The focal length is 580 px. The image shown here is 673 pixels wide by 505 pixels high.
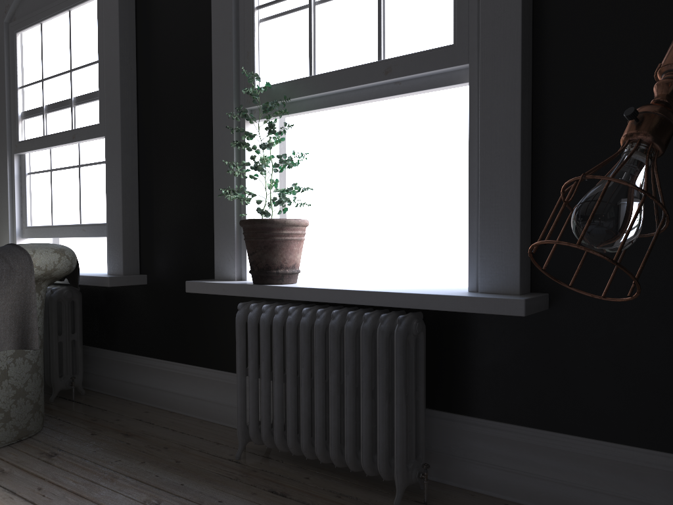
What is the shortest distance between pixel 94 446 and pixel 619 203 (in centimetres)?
316

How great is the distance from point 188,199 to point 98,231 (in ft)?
3.22

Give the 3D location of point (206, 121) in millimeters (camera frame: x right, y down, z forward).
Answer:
(-821, -903, 3686)

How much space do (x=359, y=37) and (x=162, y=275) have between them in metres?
2.10

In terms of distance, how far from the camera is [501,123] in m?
2.41

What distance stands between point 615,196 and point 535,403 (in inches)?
70.5

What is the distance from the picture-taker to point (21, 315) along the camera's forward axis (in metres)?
3.09

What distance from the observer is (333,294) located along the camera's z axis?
9.06ft

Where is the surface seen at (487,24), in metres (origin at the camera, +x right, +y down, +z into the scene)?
(0.63, -1.00, 2.43)

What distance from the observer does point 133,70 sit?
408 cm

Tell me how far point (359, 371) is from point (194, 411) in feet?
5.13

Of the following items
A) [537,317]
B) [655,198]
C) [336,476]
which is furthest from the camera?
[336,476]

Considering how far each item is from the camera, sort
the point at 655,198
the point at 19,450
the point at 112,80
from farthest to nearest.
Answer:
the point at 112,80 > the point at 19,450 > the point at 655,198

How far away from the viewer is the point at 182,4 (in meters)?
3.79

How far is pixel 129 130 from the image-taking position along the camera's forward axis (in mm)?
4054

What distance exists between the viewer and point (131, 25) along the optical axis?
4057mm

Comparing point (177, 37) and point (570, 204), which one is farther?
point (177, 37)

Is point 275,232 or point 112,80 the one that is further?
point 112,80

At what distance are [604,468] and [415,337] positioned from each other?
0.90m

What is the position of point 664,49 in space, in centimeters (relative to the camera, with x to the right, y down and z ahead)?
(122, -80, 218)

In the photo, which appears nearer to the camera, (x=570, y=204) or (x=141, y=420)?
(x=570, y=204)

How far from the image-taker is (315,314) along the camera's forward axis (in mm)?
2814

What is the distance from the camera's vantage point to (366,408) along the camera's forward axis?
8.43 ft
